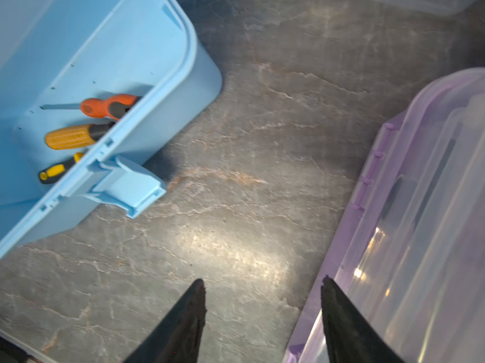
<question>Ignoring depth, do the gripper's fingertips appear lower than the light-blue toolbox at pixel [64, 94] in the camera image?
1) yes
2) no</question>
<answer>1)</answer>
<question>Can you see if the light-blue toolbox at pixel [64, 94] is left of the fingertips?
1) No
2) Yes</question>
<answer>2)</answer>
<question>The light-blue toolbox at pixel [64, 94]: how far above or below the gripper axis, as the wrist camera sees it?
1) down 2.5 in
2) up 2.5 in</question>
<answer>2)</answer>
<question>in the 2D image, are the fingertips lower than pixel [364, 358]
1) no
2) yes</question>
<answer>1)</answer>
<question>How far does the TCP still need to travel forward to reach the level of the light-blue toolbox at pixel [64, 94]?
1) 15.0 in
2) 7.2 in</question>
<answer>2)</answer>
